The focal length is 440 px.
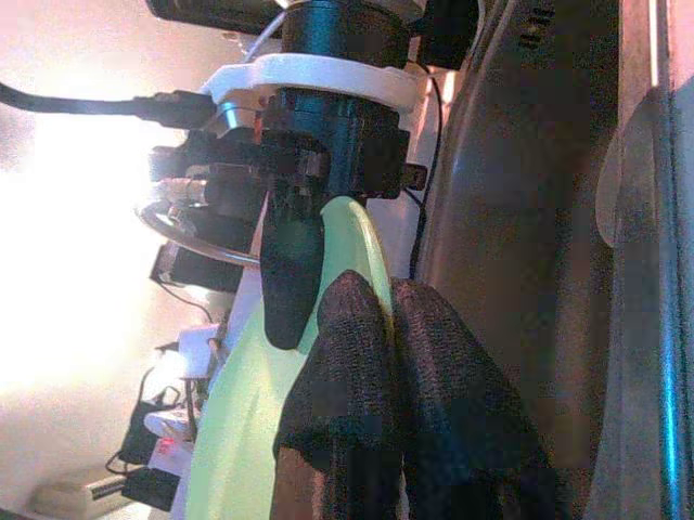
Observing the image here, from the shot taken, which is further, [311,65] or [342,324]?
[311,65]

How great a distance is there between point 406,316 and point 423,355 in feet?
0.036

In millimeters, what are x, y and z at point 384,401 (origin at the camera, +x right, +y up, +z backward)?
(4, -19, -62)

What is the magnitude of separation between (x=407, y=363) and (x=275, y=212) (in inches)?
4.29

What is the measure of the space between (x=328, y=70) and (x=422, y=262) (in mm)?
436

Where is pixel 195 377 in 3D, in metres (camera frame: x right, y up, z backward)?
(-0.198, -0.144, -0.546)

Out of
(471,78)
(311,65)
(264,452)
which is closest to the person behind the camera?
(311,65)

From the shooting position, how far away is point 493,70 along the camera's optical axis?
463 mm

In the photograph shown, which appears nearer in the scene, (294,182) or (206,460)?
(294,182)

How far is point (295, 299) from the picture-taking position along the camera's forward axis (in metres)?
0.174

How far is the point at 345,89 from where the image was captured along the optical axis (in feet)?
0.462

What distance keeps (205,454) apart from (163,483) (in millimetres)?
452

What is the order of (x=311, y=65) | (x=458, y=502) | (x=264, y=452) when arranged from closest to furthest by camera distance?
(x=458, y=502)
(x=311, y=65)
(x=264, y=452)

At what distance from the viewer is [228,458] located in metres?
0.192

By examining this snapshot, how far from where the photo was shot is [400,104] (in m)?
0.152

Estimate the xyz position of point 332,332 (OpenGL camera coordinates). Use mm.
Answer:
(-4, -12, -73)

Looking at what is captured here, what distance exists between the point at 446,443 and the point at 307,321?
12.3 centimetres

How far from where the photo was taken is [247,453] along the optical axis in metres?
0.184

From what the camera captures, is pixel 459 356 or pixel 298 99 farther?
pixel 298 99

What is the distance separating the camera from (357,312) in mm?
77

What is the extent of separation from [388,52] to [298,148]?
4.5cm

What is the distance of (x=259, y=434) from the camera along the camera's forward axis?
182 mm

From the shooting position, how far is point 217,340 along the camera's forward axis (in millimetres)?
552
